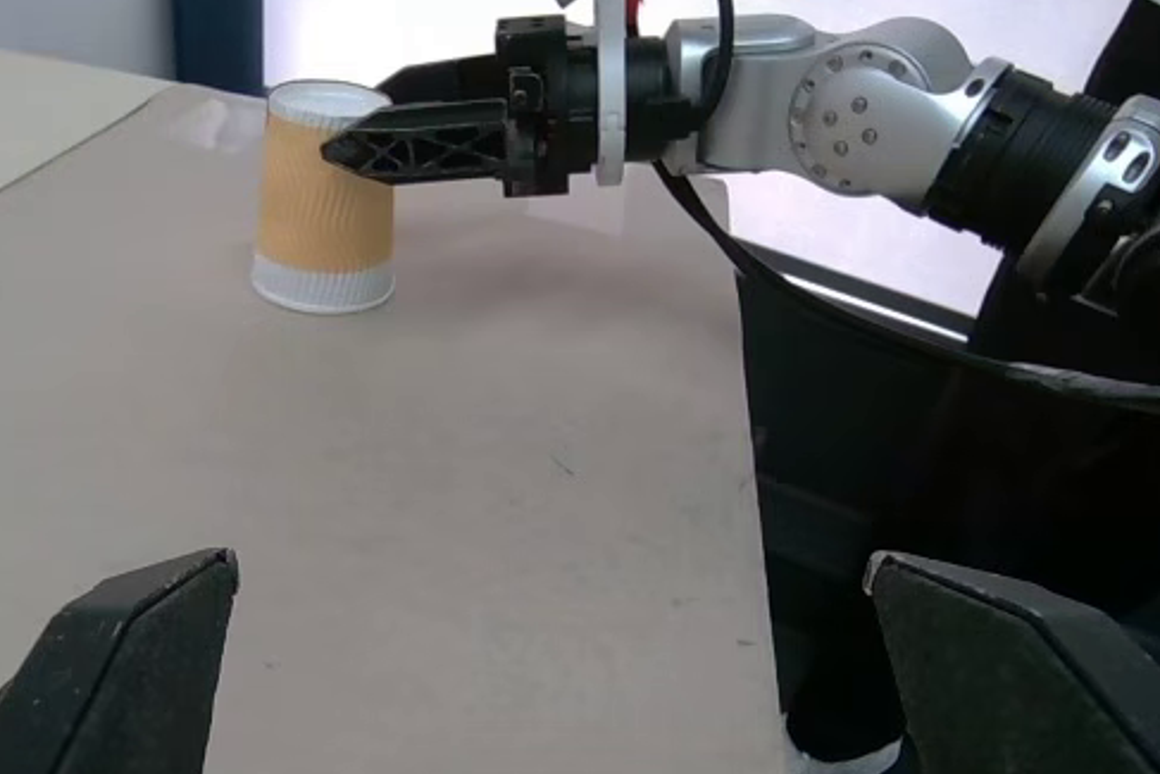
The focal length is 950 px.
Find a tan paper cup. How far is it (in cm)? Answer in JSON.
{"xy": [325, 222], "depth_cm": 41.2}
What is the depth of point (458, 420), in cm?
37.3
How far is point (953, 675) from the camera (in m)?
0.087
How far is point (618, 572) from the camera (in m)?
0.314
